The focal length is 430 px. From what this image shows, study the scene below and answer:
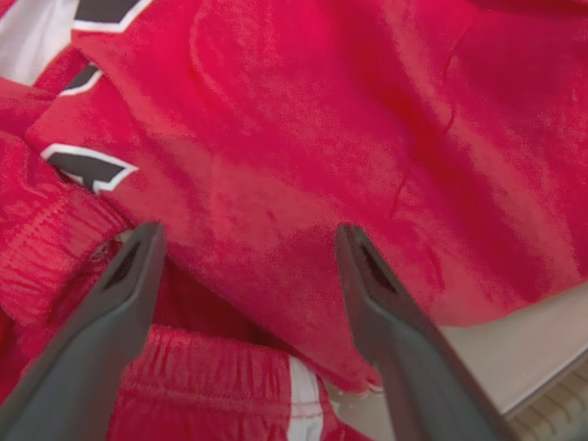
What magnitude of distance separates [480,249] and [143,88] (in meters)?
0.132

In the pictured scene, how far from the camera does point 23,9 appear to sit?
0.123m

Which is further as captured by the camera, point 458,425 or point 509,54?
point 509,54

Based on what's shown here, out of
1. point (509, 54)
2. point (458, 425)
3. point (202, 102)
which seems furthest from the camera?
point (509, 54)

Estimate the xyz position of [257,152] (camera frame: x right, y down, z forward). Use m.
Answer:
(-0.012, -0.023, 0.139)

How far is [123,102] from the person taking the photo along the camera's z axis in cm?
12.8

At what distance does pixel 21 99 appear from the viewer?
122 mm

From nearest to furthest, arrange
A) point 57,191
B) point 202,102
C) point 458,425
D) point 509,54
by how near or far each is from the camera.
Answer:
1. point 458,425
2. point 57,191
3. point 202,102
4. point 509,54

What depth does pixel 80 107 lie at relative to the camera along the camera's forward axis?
12.5 centimetres

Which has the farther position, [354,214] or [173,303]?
[354,214]

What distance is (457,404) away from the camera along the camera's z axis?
6.7cm

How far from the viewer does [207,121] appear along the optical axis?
0.446 ft

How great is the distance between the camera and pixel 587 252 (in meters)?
0.166

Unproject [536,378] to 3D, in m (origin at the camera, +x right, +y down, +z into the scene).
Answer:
(0.081, 0.053, 0.151)

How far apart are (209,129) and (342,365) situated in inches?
3.29

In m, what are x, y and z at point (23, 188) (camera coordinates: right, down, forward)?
(-0.074, -0.009, 0.108)

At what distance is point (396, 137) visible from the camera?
0.162m

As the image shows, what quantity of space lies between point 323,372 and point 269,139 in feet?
0.250

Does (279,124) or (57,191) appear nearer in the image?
(57,191)

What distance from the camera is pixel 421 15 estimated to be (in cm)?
15.6

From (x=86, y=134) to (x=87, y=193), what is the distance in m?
0.021

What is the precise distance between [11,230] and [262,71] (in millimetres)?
95

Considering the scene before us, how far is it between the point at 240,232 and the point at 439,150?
84 millimetres
